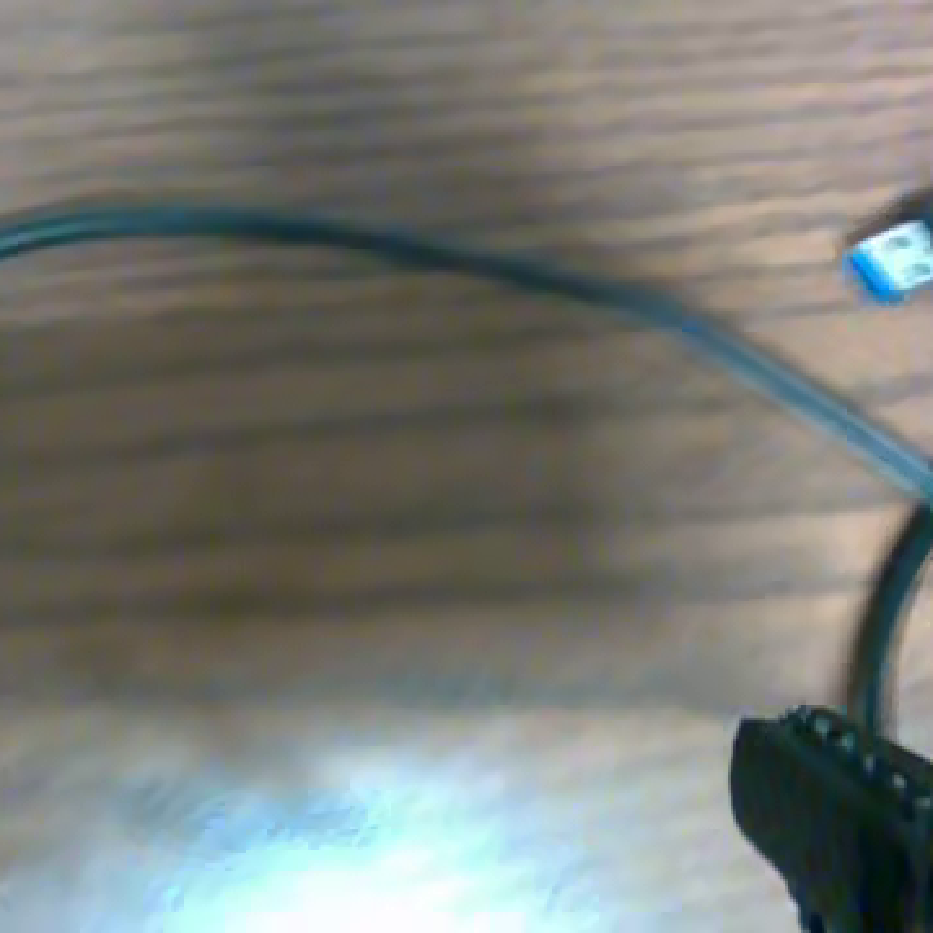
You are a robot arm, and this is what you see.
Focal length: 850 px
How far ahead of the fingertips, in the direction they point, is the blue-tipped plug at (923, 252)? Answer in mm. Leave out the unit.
75
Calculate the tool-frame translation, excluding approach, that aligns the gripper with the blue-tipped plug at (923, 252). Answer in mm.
right: 98 and up: 42
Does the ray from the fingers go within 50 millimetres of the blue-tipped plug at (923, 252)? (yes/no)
No
